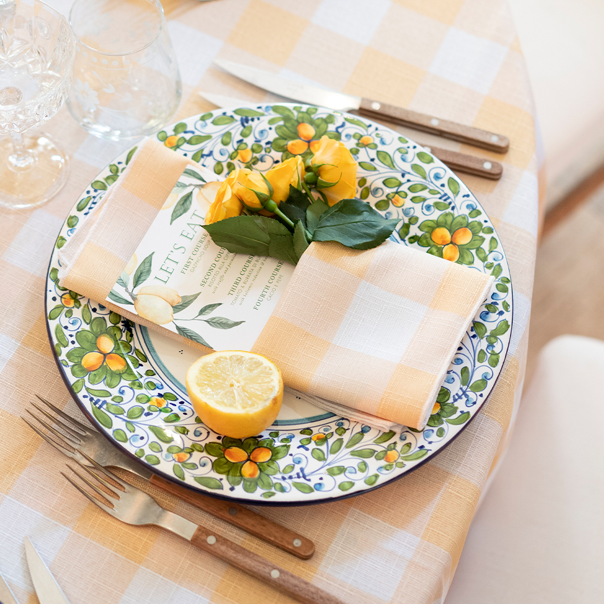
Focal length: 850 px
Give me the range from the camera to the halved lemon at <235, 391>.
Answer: About 501 mm from the camera.
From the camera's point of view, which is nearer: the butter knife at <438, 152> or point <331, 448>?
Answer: Going with point <331, 448>.
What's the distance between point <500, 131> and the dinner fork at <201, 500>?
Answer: I'd say 346 mm.
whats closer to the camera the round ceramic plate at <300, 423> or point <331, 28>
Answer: The nearer one is the round ceramic plate at <300, 423>.
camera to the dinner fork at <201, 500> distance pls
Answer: It's about 518 mm away.
